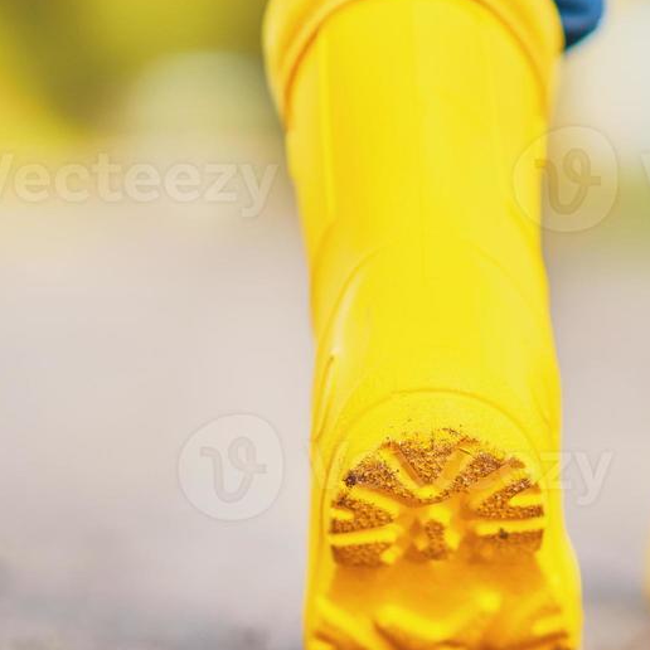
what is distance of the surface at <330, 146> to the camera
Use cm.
I'd estimate 61.4 centimetres.
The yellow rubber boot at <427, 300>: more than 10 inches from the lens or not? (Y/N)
Y.
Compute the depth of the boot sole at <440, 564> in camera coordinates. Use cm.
I'd estimate 57.8 centimetres.
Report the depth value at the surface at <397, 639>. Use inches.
Around 23.0 inches.
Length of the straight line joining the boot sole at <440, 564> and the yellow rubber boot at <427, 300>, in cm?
7.3 centimetres or so.
